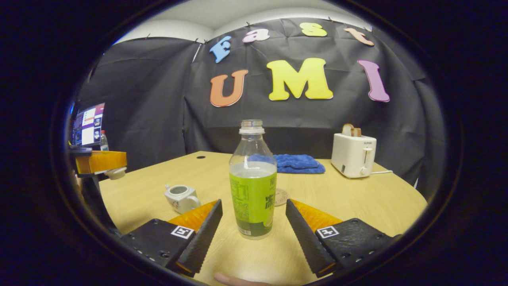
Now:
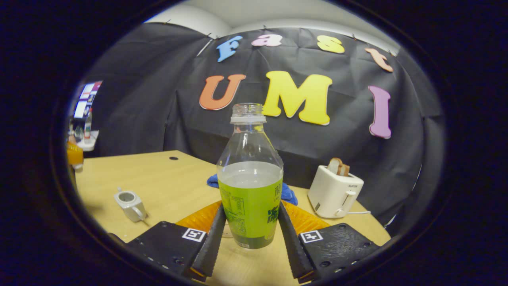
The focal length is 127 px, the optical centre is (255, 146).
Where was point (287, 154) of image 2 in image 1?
[304, 129]
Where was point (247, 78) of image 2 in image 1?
[250, 71]
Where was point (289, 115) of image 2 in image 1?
[296, 96]
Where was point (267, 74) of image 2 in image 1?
[267, 65]
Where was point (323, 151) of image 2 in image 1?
[335, 121]
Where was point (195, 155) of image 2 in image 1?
[219, 150]
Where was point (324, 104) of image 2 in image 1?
[324, 81]
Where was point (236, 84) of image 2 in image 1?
[242, 79]
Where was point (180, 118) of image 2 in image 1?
[195, 120]
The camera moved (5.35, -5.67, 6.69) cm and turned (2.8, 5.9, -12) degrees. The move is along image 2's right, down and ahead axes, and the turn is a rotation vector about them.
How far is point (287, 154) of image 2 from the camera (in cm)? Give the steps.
Same point in image 1: (304, 129)
Lens distortion: small
Corrected for the turn = (304, 129) rotated by (-2.8, -5.9, 12) degrees = (291, 145)
Parallax in y = 145 - 154 = -9 px, too small to triangulate
Depth by eye: about 57.2 cm
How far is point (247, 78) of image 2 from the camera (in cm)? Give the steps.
Same point in image 1: (250, 71)
Lens distortion: too large to triangulate
Depth by eye: about 70.8 cm
